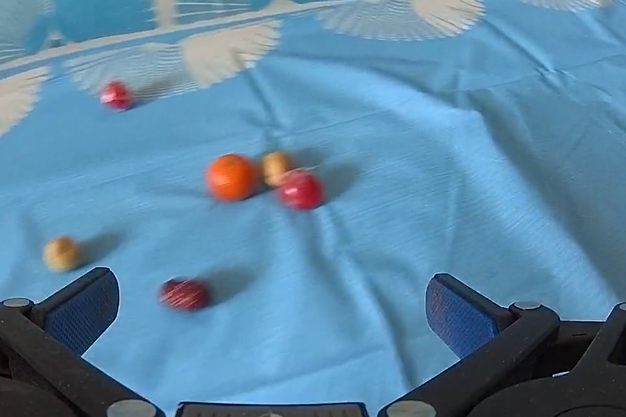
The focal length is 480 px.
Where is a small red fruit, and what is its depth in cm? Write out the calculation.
Position in the image: (299, 188)
Opposite edges: (277, 189), (322, 189)
Span in the image = 322 − 277 = 45 px
Actual span ≈ 3.4 cm
Depth = focal length × actual span / span in the image = 480 × 3.4 / 45 = 36.3 cm
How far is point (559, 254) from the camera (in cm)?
27.2
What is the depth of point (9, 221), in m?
0.364
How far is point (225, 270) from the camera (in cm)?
31.2
